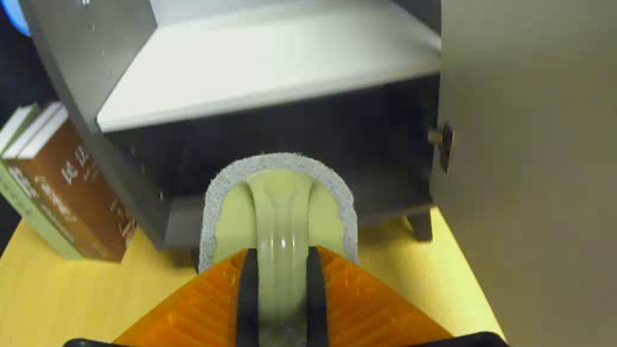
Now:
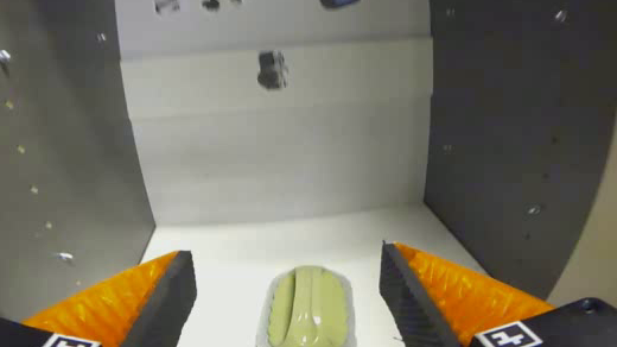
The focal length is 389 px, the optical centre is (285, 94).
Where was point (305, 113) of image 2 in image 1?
out of view
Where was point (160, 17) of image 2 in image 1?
out of view
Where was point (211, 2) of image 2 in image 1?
out of view
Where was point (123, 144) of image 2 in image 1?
out of view
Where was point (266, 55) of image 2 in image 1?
out of view
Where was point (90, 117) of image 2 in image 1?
out of view
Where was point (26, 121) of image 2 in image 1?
out of view
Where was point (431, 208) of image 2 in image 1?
out of view
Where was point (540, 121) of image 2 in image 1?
out of view
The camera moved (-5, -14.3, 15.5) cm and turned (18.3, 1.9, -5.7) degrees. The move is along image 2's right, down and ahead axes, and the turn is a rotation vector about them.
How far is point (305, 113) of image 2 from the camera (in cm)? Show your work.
In image 1: out of view, so can't triangulate
Estimated depth ~ 41.8 cm
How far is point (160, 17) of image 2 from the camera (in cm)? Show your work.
In image 1: out of view, so can't triangulate
Estimated depth ~ 38.7 cm
